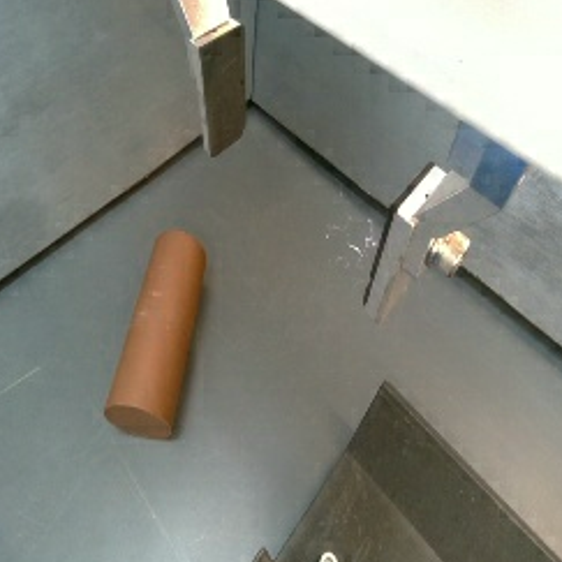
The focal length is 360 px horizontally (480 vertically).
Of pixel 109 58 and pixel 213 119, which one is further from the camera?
pixel 109 58

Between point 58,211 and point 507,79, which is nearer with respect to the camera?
point 507,79

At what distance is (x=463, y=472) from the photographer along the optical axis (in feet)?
0.622

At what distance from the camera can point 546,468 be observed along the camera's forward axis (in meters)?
0.228

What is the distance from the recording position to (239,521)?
20.9 centimetres

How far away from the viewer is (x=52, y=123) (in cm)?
28.6

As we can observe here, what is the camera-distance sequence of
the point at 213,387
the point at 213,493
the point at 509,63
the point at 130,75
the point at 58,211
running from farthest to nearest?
the point at 130,75 > the point at 58,211 > the point at 213,387 > the point at 213,493 > the point at 509,63

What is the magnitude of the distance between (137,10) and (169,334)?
0.235 metres

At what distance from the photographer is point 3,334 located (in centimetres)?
25.9

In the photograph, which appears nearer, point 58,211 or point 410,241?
point 410,241

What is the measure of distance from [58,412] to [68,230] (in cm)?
12.0

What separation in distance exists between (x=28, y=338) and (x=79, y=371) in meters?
0.048

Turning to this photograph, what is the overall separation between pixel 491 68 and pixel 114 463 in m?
0.239

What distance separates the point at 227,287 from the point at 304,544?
0.146 metres

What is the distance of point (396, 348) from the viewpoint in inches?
10.40

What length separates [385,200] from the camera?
0.317 meters

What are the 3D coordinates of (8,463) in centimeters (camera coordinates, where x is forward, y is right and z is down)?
(21.8, -17.0, 8.5)

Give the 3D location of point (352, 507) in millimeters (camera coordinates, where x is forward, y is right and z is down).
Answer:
(208, 41, 97)

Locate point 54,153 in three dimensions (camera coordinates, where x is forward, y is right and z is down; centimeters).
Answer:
(28.8, -18.5, -7.8)

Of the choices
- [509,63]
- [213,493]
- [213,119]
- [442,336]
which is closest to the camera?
[509,63]

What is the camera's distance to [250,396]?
0.800 ft

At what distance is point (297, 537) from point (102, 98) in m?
0.297

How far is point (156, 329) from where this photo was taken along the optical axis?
0.719ft
